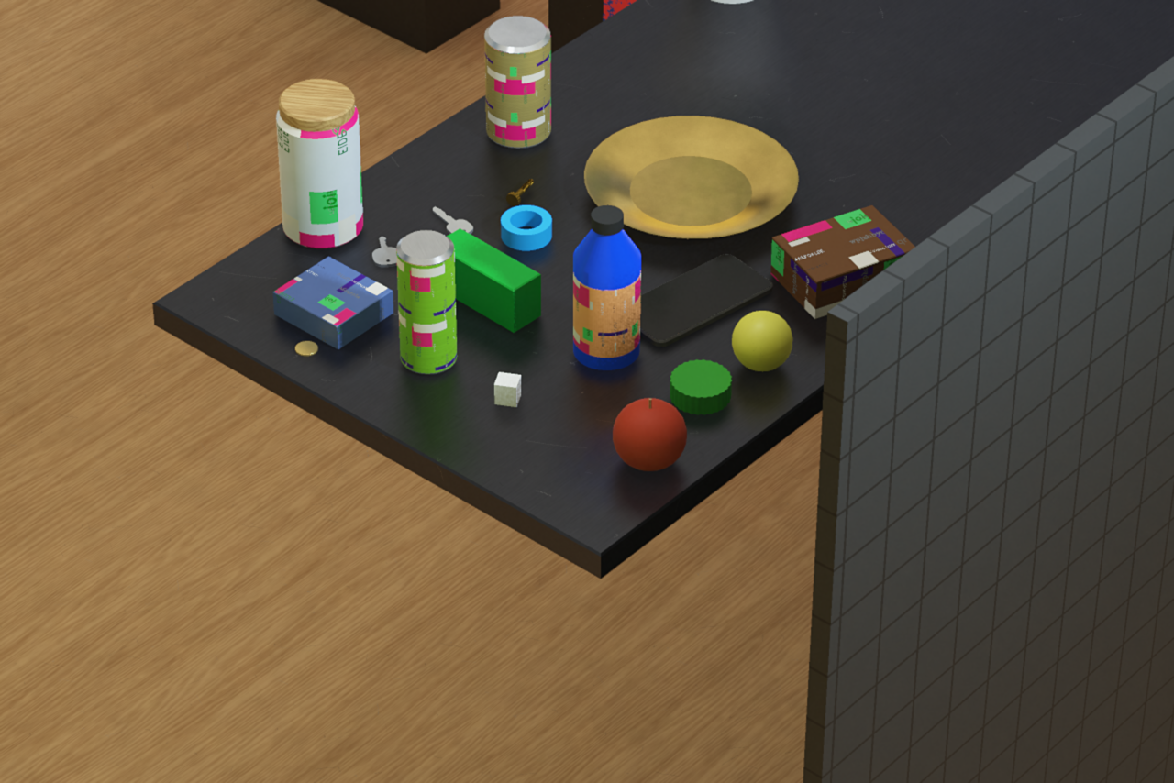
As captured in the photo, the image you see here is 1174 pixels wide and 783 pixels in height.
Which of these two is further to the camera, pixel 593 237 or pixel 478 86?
pixel 478 86

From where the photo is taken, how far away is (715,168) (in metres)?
3.703

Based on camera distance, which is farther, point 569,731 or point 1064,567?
point 569,731

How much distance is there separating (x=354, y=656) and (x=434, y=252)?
118.1 cm

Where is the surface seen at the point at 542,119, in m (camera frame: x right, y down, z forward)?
(-0.045, -0.275, 3.722)

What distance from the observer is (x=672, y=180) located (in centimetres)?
368.6

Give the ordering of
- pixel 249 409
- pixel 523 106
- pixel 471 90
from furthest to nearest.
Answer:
1. pixel 471 90
2. pixel 249 409
3. pixel 523 106

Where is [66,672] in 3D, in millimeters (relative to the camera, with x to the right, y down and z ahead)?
(-625, 338, 4430)

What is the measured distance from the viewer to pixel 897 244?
139.05 inches

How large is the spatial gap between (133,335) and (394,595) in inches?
25.44

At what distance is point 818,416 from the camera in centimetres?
481.9

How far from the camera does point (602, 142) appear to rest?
370.7cm

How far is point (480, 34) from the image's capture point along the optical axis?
5541mm

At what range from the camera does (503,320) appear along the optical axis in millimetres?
3495

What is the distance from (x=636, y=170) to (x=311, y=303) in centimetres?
40.2

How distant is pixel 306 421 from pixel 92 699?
57.5cm

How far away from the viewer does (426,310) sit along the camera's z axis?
339.2 centimetres

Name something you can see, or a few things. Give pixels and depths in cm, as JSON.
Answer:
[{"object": "key", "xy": [453, 223], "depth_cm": 362.9}]
